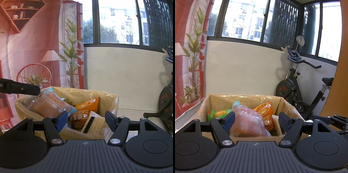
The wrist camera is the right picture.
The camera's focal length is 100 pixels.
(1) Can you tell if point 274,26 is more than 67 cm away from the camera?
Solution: Yes.
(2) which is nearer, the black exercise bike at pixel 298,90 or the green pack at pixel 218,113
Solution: the green pack
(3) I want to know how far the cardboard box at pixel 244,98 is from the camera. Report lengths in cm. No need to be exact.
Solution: 36 cm from the camera.
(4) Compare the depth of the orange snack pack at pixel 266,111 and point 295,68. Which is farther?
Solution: The farther one is point 295,68.
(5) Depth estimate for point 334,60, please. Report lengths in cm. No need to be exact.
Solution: Looks like 112 cm.
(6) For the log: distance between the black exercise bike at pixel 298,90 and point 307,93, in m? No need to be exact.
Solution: My estimate is 0.25 m.
